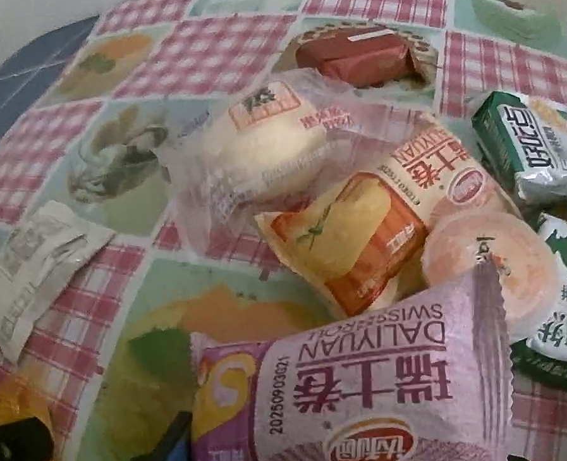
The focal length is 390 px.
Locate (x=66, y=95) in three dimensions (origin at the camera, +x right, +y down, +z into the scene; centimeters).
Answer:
(-20.8, -13.9, 31.8)

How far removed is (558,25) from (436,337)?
36.9cm

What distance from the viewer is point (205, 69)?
0.28 m

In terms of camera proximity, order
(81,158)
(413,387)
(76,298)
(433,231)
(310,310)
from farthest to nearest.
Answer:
(81,158) > (76,298) > (310,310) > (433,231) > (413,387)

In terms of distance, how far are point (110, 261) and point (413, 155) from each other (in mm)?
147

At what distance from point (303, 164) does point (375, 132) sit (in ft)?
0.11

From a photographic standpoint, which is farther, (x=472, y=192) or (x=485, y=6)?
(x=485, y=6)

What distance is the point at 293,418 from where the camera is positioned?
7.7 centimetres

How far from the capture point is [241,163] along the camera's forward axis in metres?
0.16

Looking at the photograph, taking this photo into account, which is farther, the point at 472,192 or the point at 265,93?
the point at 265,93

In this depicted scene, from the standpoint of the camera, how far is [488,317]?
73 millimetres

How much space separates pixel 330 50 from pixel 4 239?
0.24 metres

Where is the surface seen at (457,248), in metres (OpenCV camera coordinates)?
(0.055, 0.004, 0.116)

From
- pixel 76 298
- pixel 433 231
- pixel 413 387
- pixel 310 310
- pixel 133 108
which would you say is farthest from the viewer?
pixel 133 108

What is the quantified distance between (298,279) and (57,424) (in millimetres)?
126

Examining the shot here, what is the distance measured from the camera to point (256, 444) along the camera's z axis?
3.13 inches

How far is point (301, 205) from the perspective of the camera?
17.4cm

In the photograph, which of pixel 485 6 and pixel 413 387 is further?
pixel 485 6

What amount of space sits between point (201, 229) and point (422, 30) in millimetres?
242

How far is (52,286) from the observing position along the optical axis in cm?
17.0

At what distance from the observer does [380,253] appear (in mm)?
125

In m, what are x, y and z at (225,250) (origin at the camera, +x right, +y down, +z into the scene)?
(-0.026, 0.009, 0.174)

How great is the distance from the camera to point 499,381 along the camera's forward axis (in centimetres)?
6.6
